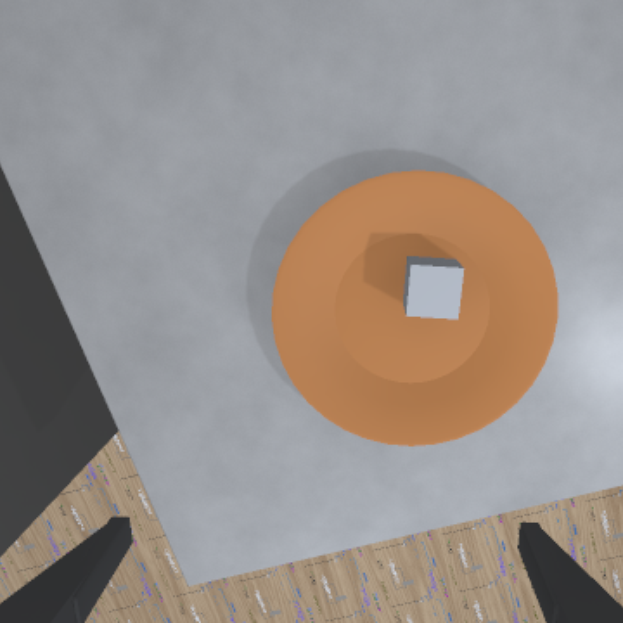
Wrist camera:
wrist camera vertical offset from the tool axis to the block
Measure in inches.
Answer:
up by 0.6
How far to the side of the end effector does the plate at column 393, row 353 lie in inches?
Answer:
right by 1.2
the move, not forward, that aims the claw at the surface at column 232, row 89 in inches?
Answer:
left by 2.9 / up by 5.3
